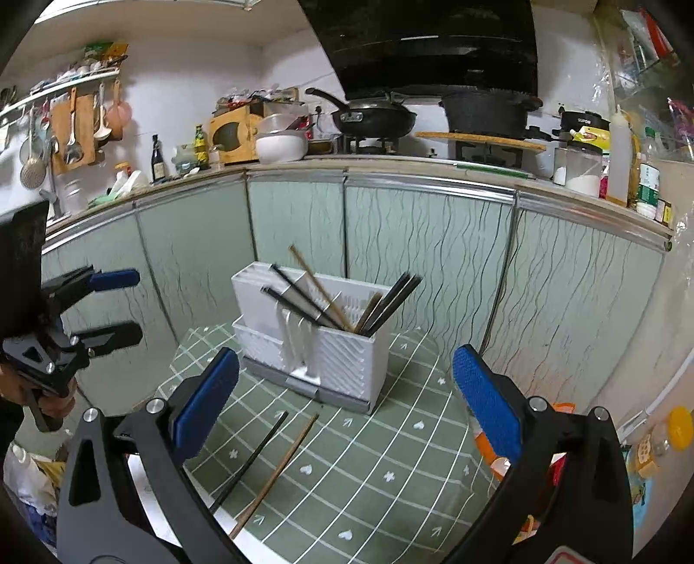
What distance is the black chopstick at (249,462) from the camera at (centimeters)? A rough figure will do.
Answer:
About 29 cm.
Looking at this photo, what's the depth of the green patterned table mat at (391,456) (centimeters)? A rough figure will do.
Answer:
About 31 cm.
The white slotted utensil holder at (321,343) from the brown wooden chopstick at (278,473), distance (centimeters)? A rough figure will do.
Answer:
About 20 cm.
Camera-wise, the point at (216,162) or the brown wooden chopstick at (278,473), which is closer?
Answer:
The brown wooden chopstick at (278,473).
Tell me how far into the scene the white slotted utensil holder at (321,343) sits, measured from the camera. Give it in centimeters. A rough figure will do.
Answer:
About 33 cm.
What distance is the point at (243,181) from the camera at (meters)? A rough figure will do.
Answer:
About 0.93 m.
